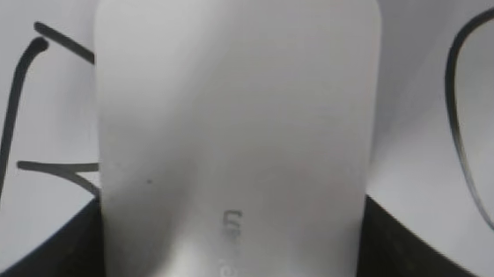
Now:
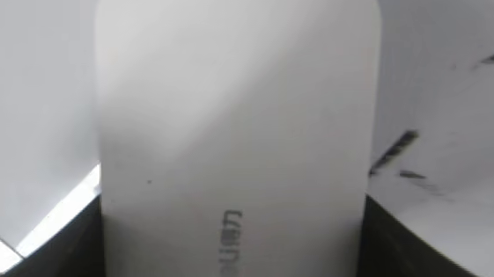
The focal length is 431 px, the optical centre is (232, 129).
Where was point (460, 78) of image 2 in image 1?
[39, 80]
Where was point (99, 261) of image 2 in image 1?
on the gripper
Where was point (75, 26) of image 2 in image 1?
out of view
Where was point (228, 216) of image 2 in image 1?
moved
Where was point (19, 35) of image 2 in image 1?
out of view
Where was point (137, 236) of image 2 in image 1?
moved
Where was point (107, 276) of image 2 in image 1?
on the gripper
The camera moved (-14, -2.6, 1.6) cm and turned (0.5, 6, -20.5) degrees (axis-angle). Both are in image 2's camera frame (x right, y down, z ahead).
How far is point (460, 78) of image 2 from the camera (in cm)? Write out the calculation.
Same point in image 1: (39, 80)
Lens distortion: small
Corrected for the turn = (39, 80) rotated by (-0.5, -6, 20.5) degrees = (14, 5)
Disparity in x = 14 - 460 = -446 px
Pixels from centre = 14 - 232 = -218 px
Depth = (focal length * move right - pixels from centre * move ahead) / disparity = (431 * (-14) - (-218) * 1.6) / (-446) = (-6034 - (-348.8)) / (-446) = -5685.2 / (-446) = 12.7 cm
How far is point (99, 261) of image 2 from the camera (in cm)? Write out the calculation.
Same point in image 1: it moves with the camera, so can't triangulate
Estimated depth ≈ 9.7 cm
